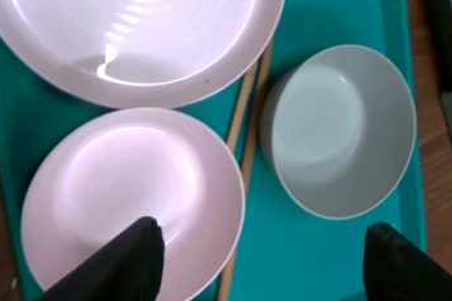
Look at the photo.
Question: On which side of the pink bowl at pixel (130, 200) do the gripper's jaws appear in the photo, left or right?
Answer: Right.

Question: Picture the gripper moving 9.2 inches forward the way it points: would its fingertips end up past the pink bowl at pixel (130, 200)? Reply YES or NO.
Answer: YES.

